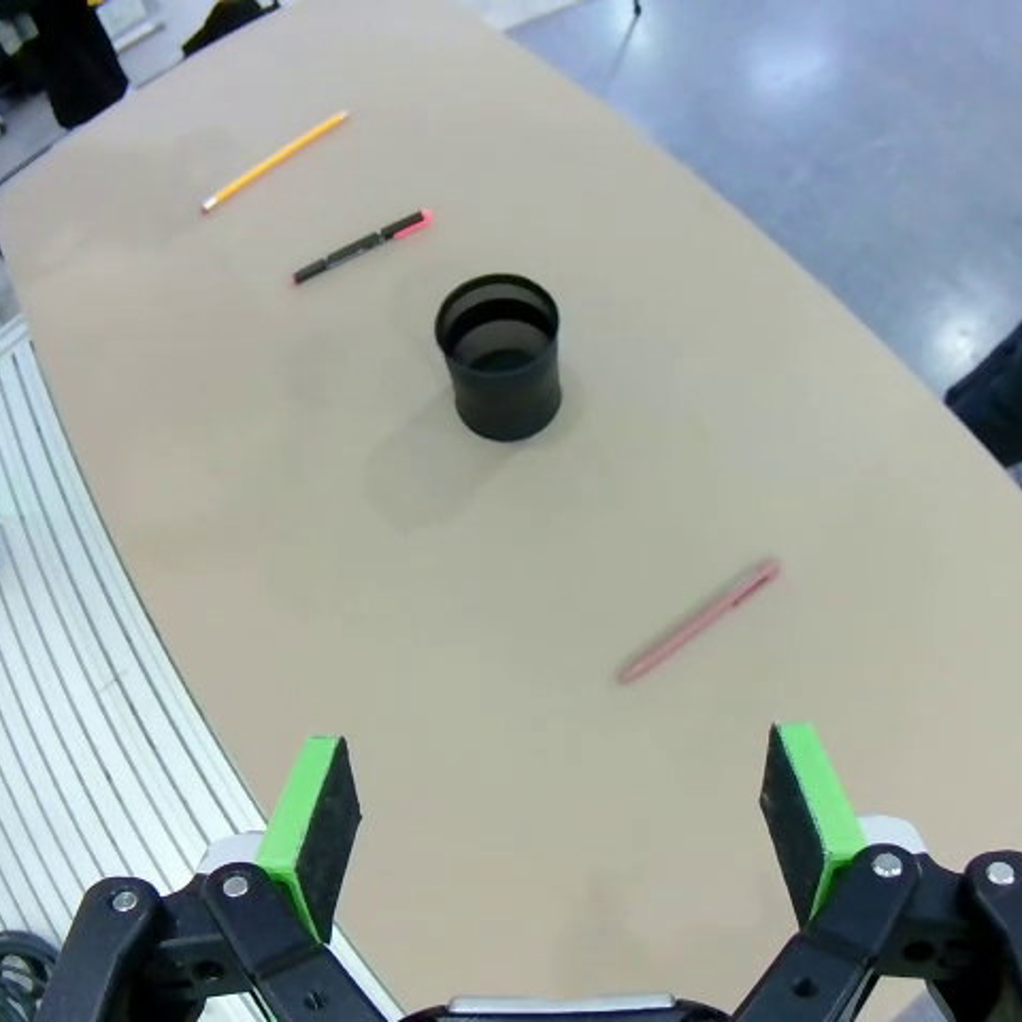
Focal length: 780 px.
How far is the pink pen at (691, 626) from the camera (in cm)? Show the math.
True size ≈ 13.9 cm
Endpoints: (621, 680), (777, 562)
Size in pixels = √((777 - 621)² + (680 - 562)²) = 196 px
Distance = focal length · true size / size in pixels = 780 · 13.9 / 196 = 55.3 cm
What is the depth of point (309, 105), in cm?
72.1
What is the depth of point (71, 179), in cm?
71.2
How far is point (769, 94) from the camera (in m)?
1.994
